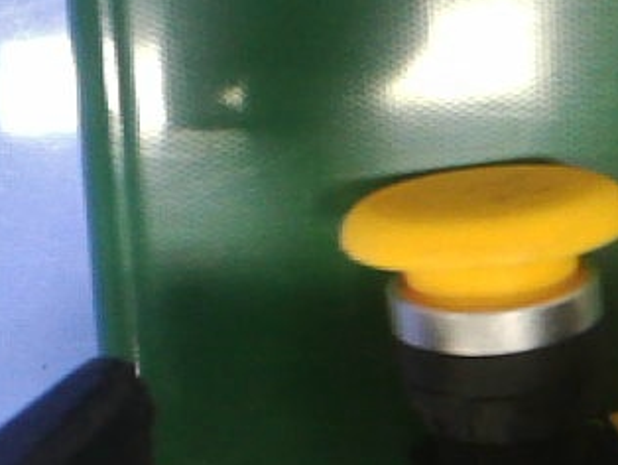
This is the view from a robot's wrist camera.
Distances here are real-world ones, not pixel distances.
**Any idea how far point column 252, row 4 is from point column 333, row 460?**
approx 7.1 cm

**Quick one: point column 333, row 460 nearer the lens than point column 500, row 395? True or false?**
False.

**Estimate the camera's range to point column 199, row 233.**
Looks like 14.8 cm.

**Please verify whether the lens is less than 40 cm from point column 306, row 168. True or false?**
True.

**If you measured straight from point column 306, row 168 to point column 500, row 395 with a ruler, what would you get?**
It's about 4.4 cm.

